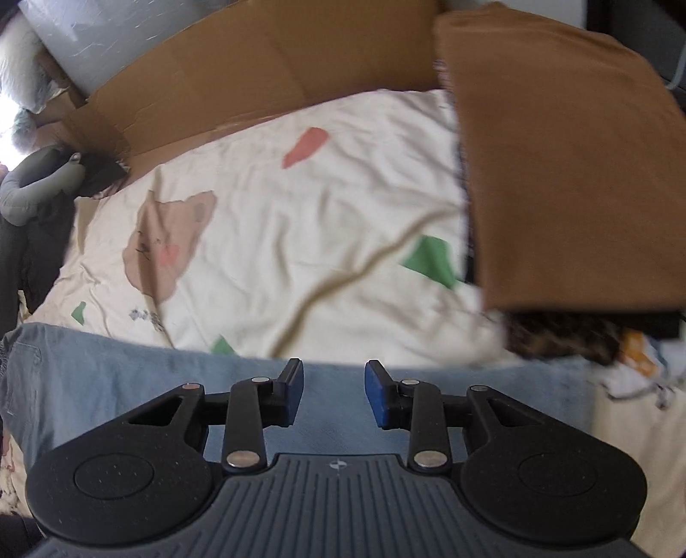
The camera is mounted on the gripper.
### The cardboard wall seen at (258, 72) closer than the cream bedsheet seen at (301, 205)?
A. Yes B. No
B

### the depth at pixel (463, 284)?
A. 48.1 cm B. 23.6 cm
B

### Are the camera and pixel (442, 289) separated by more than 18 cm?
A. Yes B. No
A

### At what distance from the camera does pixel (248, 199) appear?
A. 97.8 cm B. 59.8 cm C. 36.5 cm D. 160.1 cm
C

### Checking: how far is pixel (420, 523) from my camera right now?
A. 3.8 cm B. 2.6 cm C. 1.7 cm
A

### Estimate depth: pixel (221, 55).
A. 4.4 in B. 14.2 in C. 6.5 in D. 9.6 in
B

